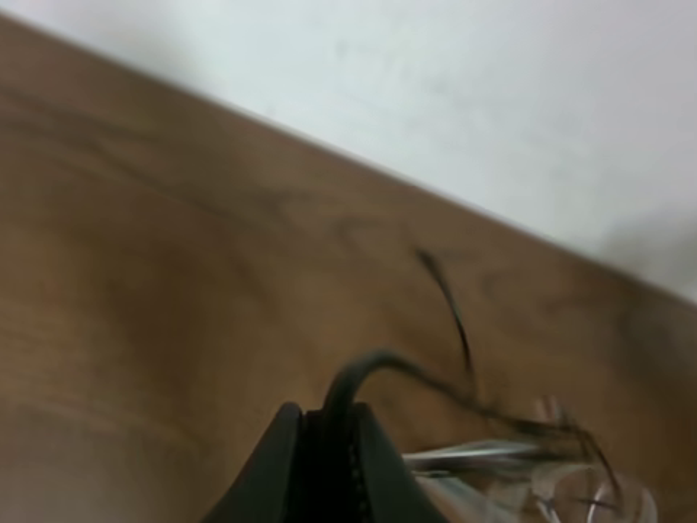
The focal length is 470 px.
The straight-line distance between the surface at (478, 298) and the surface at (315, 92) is 312 mm.
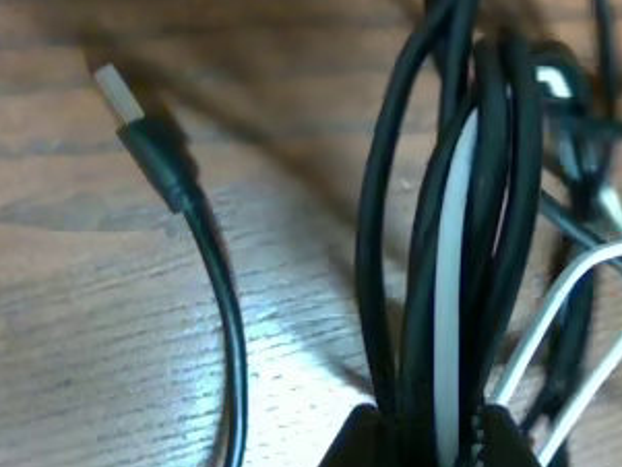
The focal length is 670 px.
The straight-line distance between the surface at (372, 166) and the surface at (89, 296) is 75 mm.
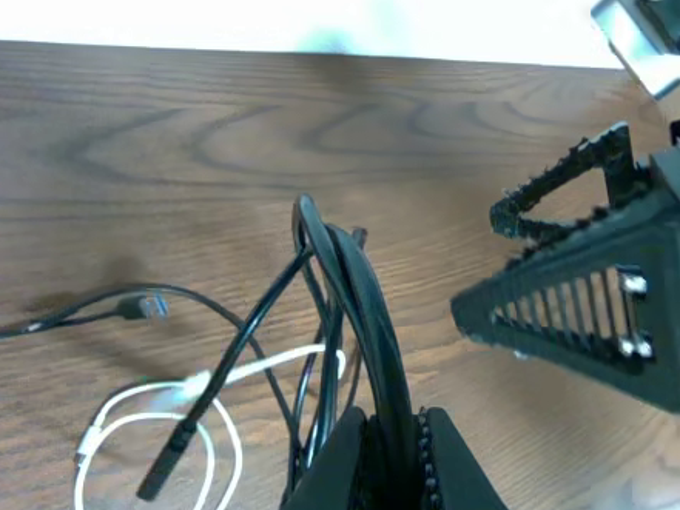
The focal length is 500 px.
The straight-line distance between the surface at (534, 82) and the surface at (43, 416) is 680 mm.
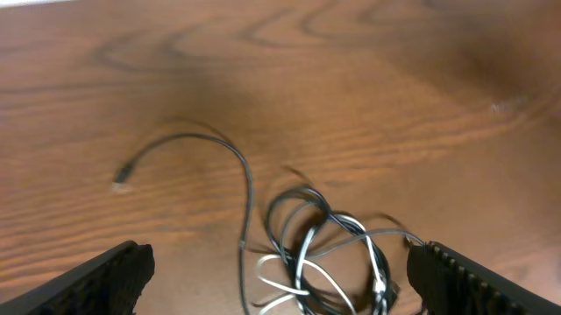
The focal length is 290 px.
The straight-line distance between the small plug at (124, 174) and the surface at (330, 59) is 320 mm.
